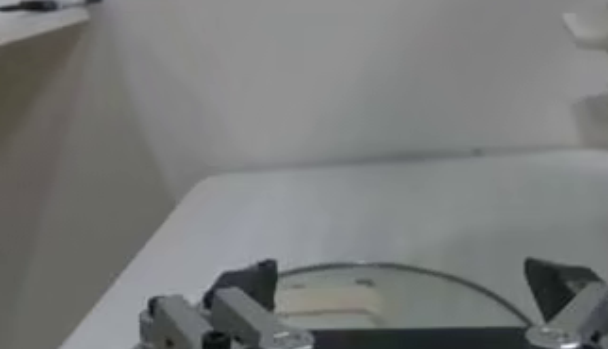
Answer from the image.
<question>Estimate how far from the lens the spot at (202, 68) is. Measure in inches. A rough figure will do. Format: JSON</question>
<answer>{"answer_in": 28}</answer>
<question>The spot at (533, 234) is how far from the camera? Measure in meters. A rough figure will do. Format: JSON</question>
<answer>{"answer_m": 0.51}</answer>
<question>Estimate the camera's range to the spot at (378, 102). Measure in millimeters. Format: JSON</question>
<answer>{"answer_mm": 693}</answer>
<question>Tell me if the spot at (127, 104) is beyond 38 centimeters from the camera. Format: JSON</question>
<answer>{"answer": true}</answer>
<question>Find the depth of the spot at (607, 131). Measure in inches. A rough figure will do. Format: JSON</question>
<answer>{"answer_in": 14}</answer>
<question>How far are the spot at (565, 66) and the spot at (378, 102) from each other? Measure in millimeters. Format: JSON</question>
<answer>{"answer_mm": 208}</answer>
